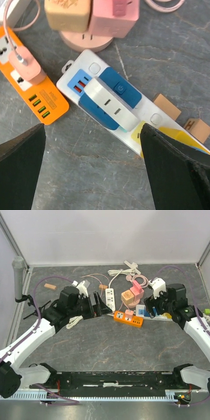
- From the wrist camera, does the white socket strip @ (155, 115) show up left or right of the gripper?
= right
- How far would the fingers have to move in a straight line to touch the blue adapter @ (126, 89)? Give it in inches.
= 4.0
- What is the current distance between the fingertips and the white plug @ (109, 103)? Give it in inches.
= 1.5
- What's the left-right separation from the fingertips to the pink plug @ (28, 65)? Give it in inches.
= left 3.2
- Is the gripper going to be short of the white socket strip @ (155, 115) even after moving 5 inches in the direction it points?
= no
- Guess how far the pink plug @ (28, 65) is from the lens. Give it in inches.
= 9.3
